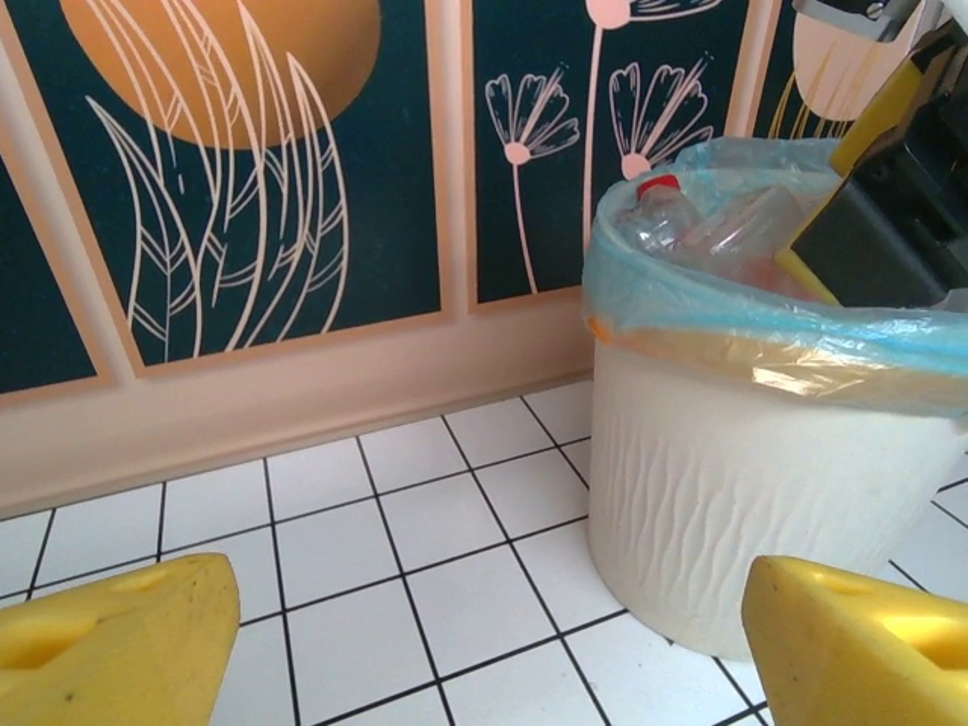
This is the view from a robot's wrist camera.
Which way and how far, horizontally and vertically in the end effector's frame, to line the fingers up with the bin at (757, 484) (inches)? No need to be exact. Shift 6 inches right and 6 inches down.
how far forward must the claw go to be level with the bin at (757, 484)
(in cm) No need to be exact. 22 centimetres forward.
